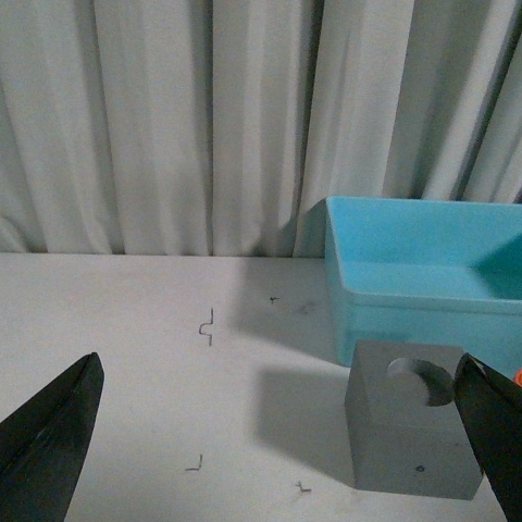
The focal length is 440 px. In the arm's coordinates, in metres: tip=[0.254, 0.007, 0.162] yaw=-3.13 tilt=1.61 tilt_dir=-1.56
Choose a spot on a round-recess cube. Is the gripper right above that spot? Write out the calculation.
Round-recess cube: at (412, 418)
Where the gripper would land: below the image
Offset right in the image ≈ 0.127 m
Offset up in the image ≈ 0.142 m
Image right, in the arm's axes = (cos(yaw), sin(yaw)) = (cos(-3.13), sin(-3.13)) = (-1.000, -0.012)
Image up, in the arm's axes = (-sin(yaw), cos(yaw)) = (0.012, -1.000)
Move = offset right × image right + offset up × image up = 0.127 × (-1.000, -0.012) + 0.142 × (0.012, -1.000) = (-0.125, -0.144) m
Target = tip + move = (0.254, 0.007) + (-0.125, -0.144) = (0.129, -0.137) m
Length of the move = √((-0.125)² + (-0.144)²) = 0.191 m
Lined up (within 0.02 m)? 0.191 ≥ 0.02, so no
